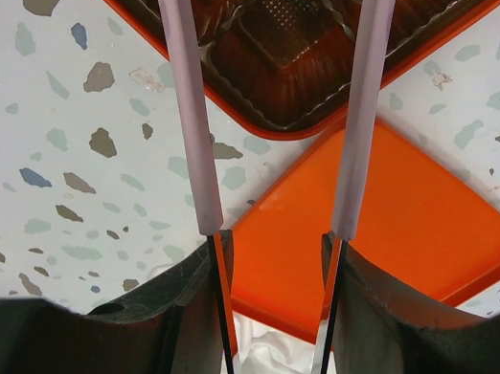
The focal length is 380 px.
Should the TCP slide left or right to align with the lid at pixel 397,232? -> right
